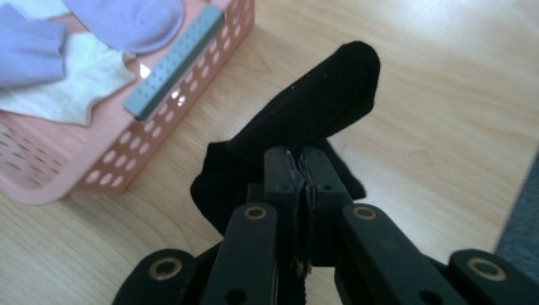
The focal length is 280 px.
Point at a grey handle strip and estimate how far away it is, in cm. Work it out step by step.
Pixel: (174, 62)
Opposite edges: (166, 54), (185, 70)
Size in pixels = sqrt((185 - 166)^2 + (70 - 54)^2) = 25 px
Physical size: about 1.3 cm
Distance = focal length * physical size / size in pixels = 280 * 1.3 / 25 = 14.6 cm
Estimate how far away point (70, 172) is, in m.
0.140
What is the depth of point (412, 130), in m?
0.231
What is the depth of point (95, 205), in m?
0.218
